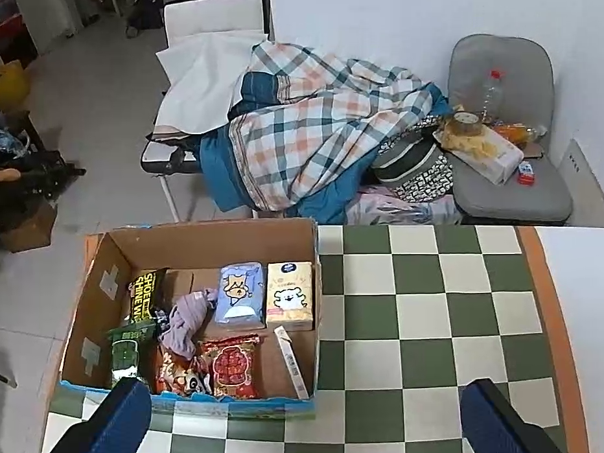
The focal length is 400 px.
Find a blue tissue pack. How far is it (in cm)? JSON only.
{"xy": [241, 295], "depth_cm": 56.0}
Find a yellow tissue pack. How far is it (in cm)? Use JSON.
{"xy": [290, 295], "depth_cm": 53.2}
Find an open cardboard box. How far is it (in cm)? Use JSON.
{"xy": [87, 310], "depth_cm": 50.5}
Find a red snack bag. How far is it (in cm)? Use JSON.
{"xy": [233, 367], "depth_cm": 50.0}
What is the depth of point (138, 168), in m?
1.857
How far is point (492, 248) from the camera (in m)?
0.612
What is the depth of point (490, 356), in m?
0.514
